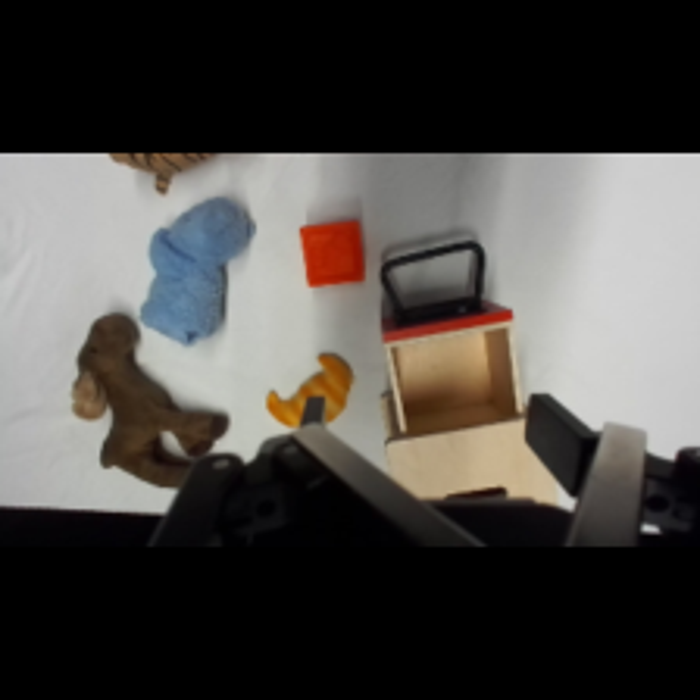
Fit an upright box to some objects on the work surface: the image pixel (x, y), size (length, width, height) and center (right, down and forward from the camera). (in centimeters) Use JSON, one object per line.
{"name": "blue plush toy", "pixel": [189, 257], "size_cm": [14.6, 8.5, 6.2], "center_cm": [-15.8, -8.8, 39.2]}
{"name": "orange croissant toy", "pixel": [335, 379], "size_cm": [11.1, 6.6, 2.3], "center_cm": [-4.4, 5.6, 45.6]}
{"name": "brown plush dog", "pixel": [107, 373], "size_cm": [20.2, 14.4, 3.5], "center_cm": [-26.3, 7.3, 46.4]}

